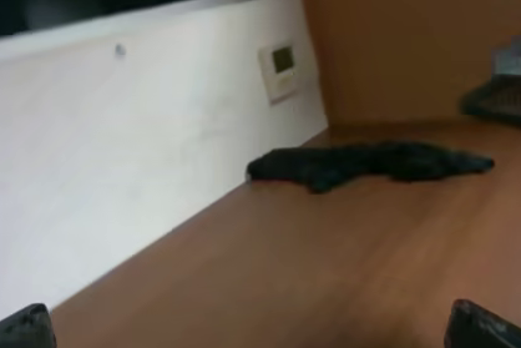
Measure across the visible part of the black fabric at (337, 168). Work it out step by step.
Actual size ≈ 46.9 cm
Edges: (247, 174), (490, 159)
Size in pixels = √((490 − 247)² + (174 − 159)²) = 243 px
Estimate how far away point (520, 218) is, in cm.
51.6
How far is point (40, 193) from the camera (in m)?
0.591
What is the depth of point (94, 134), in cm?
64.4
